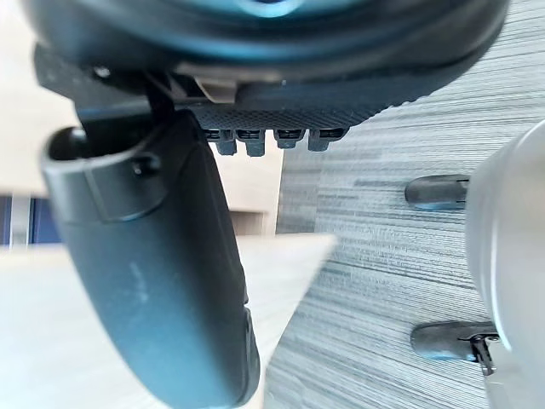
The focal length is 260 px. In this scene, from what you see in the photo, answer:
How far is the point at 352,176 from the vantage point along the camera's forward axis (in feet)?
1.964

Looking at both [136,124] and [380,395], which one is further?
[380,395]

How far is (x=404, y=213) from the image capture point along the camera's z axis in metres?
0.537

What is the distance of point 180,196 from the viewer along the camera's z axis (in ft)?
0.173

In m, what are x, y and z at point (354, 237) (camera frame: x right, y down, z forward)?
(0.177, 0.070, 0.589)

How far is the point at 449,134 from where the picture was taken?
1.646 ft

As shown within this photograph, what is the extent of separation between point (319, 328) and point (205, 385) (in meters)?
0.617

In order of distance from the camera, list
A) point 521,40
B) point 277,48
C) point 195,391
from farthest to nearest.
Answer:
point 521,40
point 195,391
point 277,48

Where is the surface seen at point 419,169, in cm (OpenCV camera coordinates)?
(29.0, -7.6, 52.6)

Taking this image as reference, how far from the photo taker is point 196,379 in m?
0.070

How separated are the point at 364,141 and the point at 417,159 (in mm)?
120

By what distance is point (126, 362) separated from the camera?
0.065m

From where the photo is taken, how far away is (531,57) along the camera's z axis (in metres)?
0.439

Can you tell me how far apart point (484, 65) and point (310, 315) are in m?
0.641

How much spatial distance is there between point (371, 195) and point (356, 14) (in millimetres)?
570

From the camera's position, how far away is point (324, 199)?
633 mm

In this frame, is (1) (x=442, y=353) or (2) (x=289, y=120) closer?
(2) (x=289, y=120)

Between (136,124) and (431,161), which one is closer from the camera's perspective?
(136,124)

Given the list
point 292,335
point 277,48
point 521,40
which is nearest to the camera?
point 277,48

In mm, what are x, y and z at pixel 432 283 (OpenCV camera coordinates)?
(304, 151, 505)

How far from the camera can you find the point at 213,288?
0.062m

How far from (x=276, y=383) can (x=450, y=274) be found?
1.685 ft

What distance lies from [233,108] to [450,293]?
57.7 cm
